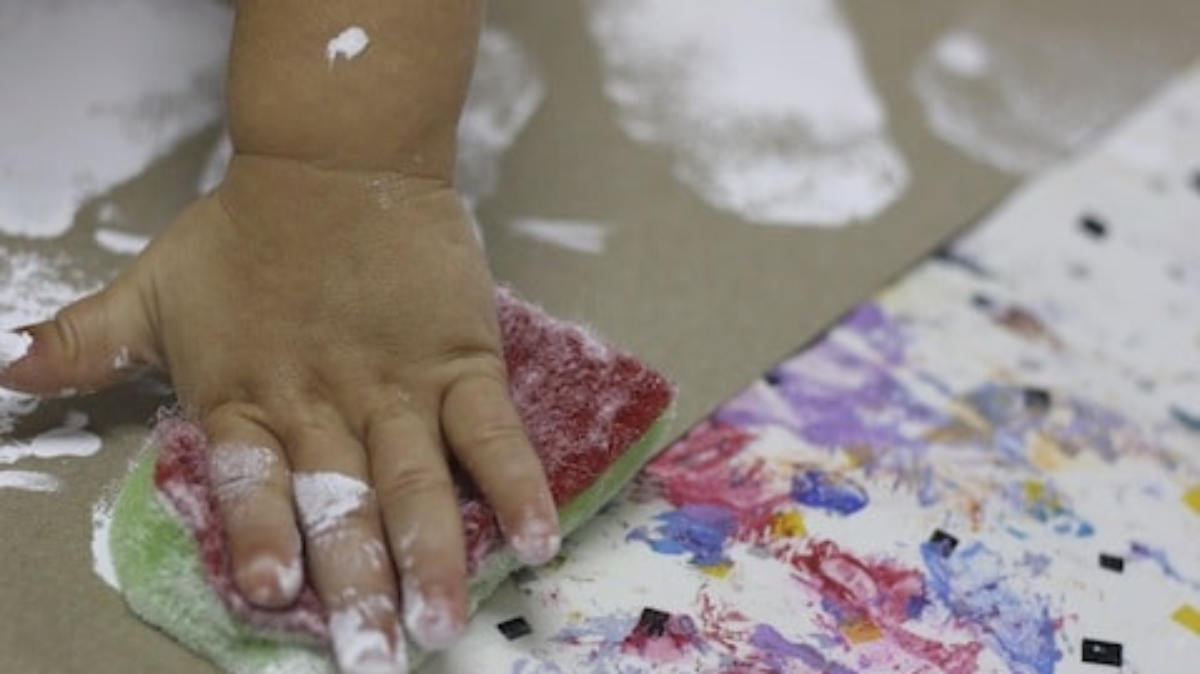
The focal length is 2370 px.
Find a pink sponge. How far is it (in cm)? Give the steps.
Pixel: (286, 647)
Opposite edges: (131, 607), (672, 387)
Span in pixels = √((672 - 131)² + (607 - 387)²) = 584 px
Actual span ≈ 10.5 cm
Distance from the camera = focal length × actual span / span in pixels = 2370 × 10.5 / 584 = 42.6 cm
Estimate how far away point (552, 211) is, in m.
0.534
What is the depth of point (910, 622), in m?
0.449
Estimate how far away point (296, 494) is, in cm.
42.1
